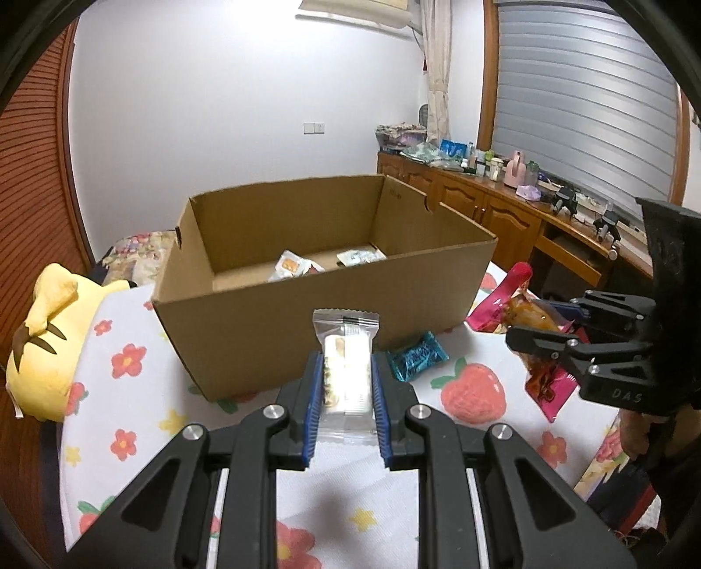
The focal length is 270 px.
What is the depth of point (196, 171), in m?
1.58
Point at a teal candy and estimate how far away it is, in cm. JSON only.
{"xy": [416, 356], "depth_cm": 25.7}
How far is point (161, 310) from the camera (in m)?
0.14
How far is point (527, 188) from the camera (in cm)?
112.9
